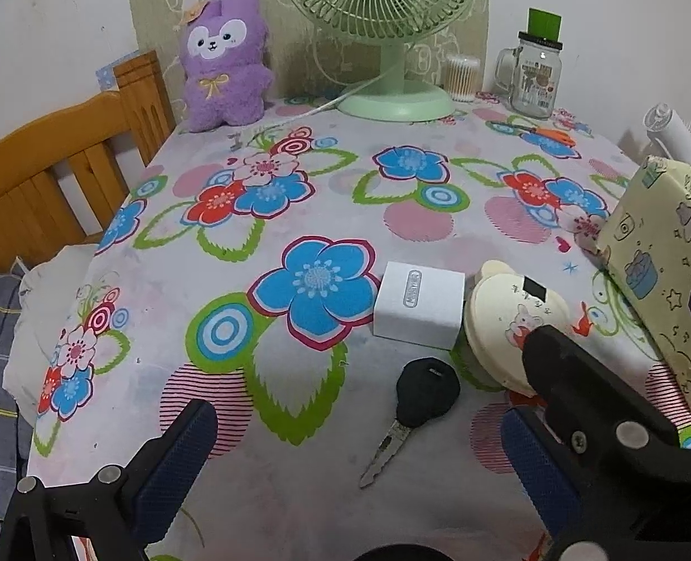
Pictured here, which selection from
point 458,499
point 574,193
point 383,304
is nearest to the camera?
point 458,499

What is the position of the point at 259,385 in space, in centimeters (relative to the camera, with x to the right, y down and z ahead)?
(-4.6, 5.5, 17.1)

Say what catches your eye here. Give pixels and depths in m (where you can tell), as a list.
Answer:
- black-headed key [418,407]: 0.154 m
- yellow patterned fabric bin [688,271]
- white box [419,306]: 0.172 m
- cream bear-shaped round case [511,324]: 0.164 m

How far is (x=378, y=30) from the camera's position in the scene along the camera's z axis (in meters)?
0.308

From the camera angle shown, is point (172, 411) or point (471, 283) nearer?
point (172, 411)

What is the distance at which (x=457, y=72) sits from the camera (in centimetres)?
45.0

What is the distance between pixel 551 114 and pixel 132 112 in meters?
0.681

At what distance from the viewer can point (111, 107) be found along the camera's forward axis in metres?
0.422

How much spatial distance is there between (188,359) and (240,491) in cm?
8.4

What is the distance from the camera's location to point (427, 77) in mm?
523

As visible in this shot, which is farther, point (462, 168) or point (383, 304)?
point (462, 168)

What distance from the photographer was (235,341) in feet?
0.629

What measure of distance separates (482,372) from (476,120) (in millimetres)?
385

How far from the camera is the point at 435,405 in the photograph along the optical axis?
0.153m

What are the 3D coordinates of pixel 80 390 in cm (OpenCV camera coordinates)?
(-17.7, 6.8, 16.9)

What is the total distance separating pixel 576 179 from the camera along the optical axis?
31.1 centimetres

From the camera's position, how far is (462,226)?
25.2 cm
